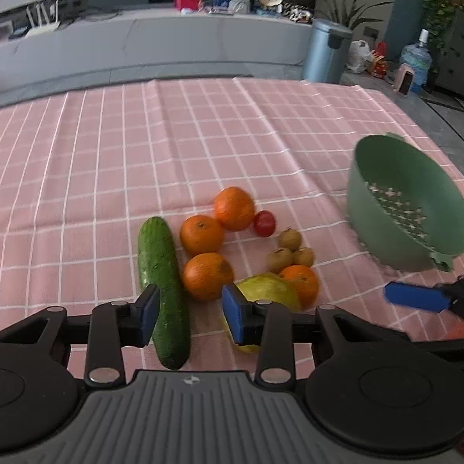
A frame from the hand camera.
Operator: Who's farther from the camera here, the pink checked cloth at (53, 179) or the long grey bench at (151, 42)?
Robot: the long grey bench
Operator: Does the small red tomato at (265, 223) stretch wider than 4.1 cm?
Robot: no
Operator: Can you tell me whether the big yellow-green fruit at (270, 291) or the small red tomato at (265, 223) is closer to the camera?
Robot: the big yellow-green fruit
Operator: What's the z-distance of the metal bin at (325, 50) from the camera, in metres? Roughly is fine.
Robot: 1.29 m
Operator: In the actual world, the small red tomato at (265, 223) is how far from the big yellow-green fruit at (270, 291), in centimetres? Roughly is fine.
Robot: 11 cm
